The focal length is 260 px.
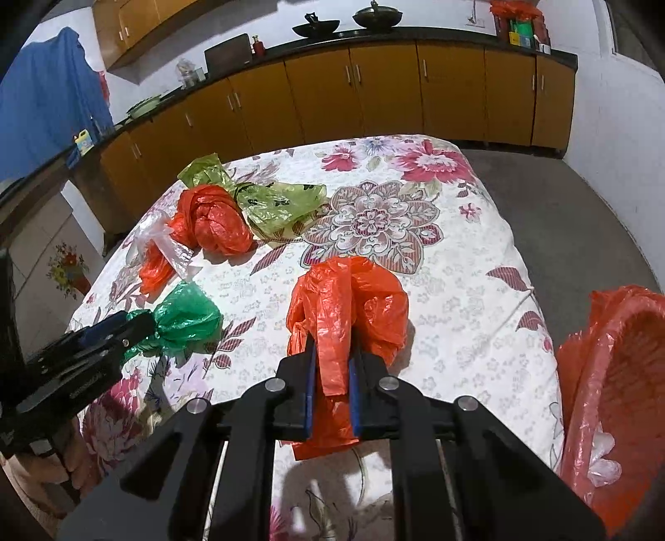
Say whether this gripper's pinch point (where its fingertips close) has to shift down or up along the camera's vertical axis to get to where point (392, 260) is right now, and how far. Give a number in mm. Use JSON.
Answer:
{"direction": "up", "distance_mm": 44}

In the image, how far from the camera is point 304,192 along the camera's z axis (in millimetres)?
264

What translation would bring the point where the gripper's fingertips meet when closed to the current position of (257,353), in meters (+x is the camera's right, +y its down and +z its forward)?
(-0.051, 0.020, 0.032)

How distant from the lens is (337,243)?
0.220 m

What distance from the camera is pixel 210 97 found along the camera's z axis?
126.7cm

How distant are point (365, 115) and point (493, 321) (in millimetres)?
1528

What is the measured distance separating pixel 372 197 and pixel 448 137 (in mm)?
1488

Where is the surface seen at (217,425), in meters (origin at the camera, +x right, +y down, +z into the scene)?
(-0.035, 0.047, 0.062)

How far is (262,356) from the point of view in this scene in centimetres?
16.0

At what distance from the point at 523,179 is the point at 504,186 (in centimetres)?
19.9

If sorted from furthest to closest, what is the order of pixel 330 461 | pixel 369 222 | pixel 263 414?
pixel 369 222
pixel 330 461
pixel 263 414

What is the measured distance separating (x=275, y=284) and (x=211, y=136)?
1794mm

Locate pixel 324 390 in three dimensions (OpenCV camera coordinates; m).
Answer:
(-0.003, 0.044, 0.086)

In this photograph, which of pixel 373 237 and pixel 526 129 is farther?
pixel 526 129

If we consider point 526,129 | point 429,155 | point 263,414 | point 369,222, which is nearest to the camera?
point 263,414

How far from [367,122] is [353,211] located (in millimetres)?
1402

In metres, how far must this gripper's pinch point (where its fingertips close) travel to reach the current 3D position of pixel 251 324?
0.078

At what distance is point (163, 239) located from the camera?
22.6 cm

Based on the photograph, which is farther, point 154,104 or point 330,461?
point 154,104

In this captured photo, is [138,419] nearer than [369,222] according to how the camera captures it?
Yes

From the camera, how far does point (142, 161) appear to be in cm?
136.3

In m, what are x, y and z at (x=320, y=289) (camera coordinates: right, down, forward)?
(-0.005, 0.008, 0.111)

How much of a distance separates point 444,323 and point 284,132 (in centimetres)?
164.6

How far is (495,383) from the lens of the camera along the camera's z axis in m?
0.113

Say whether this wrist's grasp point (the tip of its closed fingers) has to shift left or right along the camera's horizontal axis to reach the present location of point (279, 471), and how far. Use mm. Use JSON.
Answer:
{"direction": "left", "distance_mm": 30}

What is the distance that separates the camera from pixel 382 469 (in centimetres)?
9.9

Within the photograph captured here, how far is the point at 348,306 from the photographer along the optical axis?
106 mm
